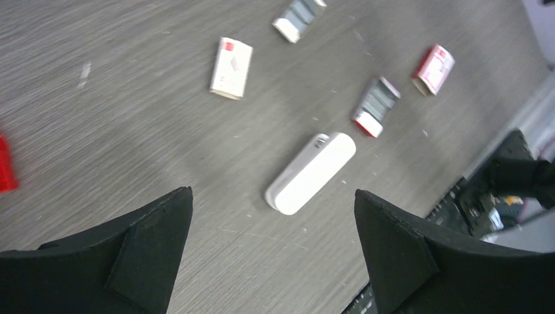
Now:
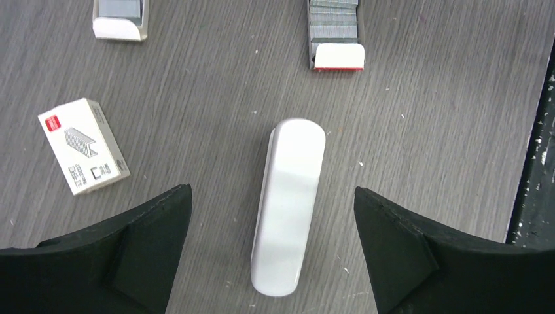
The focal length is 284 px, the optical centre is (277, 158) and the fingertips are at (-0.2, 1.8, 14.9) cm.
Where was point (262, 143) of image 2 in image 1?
[306, 136]
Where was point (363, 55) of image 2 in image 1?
[379, 132]
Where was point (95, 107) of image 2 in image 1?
[251, 55]
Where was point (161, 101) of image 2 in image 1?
[278, 78]
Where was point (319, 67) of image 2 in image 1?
[356, 121]
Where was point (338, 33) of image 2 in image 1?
[374, 113]
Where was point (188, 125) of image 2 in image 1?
[282, 99]
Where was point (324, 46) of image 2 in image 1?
[366, 114]
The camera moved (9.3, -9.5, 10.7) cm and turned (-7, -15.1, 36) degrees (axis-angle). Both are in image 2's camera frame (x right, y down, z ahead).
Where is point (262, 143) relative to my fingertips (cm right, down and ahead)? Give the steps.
Match in image 1: (306, 136)
Lens distortion: small
Corrected for the turn = (306, 136) rotated by (7, 15.1, -36) degrees = (350, 63)
Disparity in x = 350 - 262 = 88 px
Pixels from centre = 350 - 277 = 73 px
Depth = (focal length * move right - pixels from centre * move ahead) / disparity = (284 * 9.3 - 73 * 10.7) / 88 = (2641.2 - 781.1) / 88 = 1860.1 / 88 = 21.1 cm
Right of the camera = (x - centre x) * depth / focal length = (262 - 277) * 21.1 / 284 = -1.1 cm
Down from the camera = (y - centre y) * depth / focal length = (143 - 158) * 21.1 / 284 = -1.1 cm
From the fingertips = (right, down, depth) - fingertips = (-1.1, -1.1, 21.1) - (-0.2, 1.8, 14.9) = (-0.9, -2.9, 6.2) cm
Is that point where the fingertips would close? no
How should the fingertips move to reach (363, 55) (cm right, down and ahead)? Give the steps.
Match in image 1: (379, 132)
Lens distortion: small
Corrected for the turn = (379, 132) rotated by (7, 15.1, -36) degrees = (420, 3)
Disparity in x = 420 - 363 = 57 px
Pixels from centre = 420 - 277 = 143 px
Depth = (focal length * move right - pixels from centre * move ahead) / disparity = (284 * 9.3 - 143 * 10.7) / 57 = (2641.2 - 1530.1) / 57 = 1111.1 / 57 = 19.5 cm
Right of the camera = (x - centre x) * depth / focal length = (363 - 277) * 19.5 / 284 = 5.9 cm
Down from the camera = (y - centre y) * depth / focal length = (55 - 158) * 19.5 / 284 = -7.1 cm
From the fingertips = (right, down, depth) - fingertips = (5.9, -7.1, 19.5) - (-0.2, 1.8, 14.9) = (6.1, -8.9, 4.6) cm
Is that point where the fingertips would close? no
